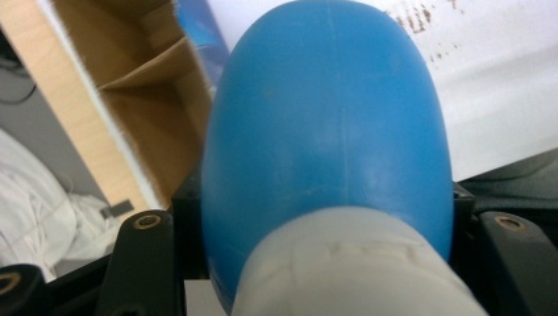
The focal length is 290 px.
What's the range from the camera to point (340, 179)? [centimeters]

6.8 cm

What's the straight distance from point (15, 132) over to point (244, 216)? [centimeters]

161.8 cm

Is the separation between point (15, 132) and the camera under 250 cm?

yes

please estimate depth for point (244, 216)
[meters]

0.074 m

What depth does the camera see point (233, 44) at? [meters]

0.390 m

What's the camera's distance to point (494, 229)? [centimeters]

7.4 cm

